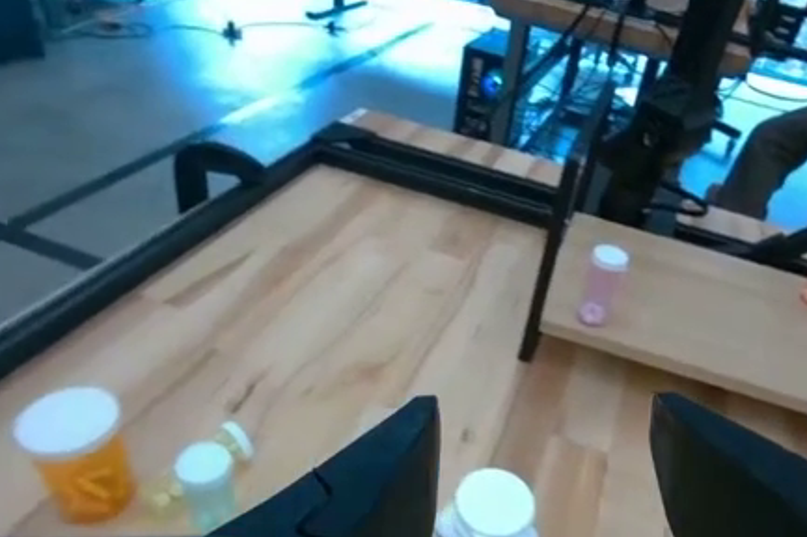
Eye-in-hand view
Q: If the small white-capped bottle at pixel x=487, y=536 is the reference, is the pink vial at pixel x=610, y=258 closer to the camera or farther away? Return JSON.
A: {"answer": "farther"}
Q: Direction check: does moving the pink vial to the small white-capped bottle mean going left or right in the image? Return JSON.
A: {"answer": "left"}
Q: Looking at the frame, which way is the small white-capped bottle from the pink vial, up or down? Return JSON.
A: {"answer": "down"}
